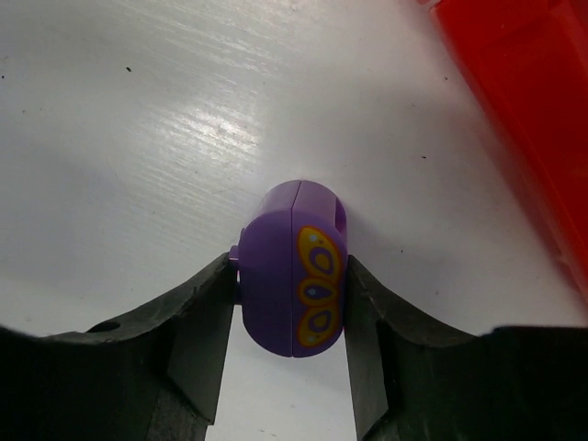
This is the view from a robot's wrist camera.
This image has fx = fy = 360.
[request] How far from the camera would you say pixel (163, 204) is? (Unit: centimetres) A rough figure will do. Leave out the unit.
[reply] 16
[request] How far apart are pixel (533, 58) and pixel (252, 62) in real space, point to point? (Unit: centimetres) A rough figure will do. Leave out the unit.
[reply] 9
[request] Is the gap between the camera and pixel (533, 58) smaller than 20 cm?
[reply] yes
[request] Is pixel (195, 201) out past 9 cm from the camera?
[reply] yes
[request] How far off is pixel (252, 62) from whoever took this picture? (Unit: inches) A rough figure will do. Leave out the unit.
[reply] 5
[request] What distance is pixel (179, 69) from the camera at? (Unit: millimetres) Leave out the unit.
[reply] 133
